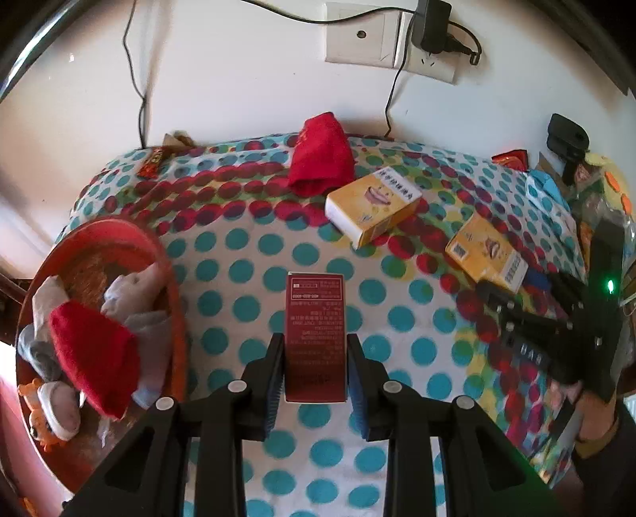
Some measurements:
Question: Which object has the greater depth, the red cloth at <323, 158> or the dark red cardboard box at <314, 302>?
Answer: red cloth

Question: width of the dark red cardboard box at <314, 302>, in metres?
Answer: 0.026

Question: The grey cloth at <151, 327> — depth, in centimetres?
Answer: 15.2

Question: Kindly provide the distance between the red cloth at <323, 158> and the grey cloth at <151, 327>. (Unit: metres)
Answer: 0.220

